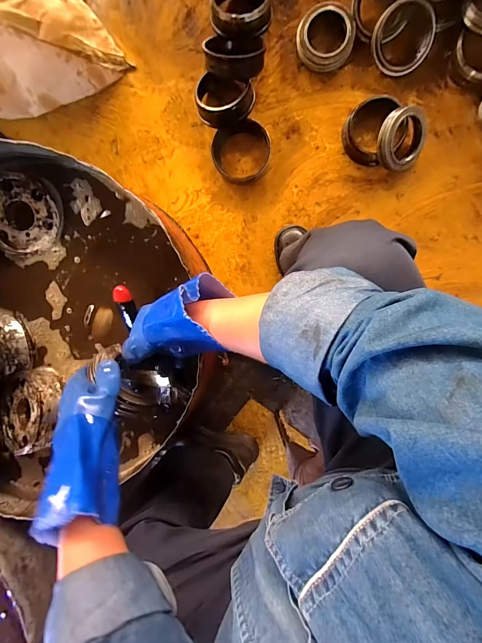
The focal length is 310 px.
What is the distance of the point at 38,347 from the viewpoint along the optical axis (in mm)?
508

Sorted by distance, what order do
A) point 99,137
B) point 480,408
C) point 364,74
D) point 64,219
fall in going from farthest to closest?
point 99,137 > point 364,74 > point 64,219 > point 480,408

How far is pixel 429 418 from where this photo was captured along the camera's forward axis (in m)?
0.168

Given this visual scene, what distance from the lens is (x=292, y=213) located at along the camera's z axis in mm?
708

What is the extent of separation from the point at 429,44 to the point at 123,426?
0.910 meters

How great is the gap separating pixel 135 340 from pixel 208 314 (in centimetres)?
13.1

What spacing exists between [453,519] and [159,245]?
0.451 m

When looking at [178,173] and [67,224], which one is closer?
[67,224]

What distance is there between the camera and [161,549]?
1.445 feet

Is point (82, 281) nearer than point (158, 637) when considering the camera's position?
No

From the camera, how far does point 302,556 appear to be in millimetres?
200

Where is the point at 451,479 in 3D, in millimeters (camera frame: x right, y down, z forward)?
(102, 76, 152)

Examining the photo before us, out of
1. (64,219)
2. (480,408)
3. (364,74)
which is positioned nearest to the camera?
(480,408)

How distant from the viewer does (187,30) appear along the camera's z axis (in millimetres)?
667

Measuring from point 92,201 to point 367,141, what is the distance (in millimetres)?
567

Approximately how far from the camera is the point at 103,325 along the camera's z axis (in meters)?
0.493

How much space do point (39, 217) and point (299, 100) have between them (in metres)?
0.568

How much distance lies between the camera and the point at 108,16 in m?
0.673

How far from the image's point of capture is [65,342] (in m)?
0.506

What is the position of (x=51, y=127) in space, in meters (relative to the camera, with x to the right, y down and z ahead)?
(-0.434, -0.444, 0.721)

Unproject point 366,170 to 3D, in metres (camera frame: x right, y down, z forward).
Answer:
(0.273, -0.329, 0.684)

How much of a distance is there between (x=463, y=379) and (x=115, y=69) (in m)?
0.856

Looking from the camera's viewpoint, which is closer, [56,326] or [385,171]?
[56,326]
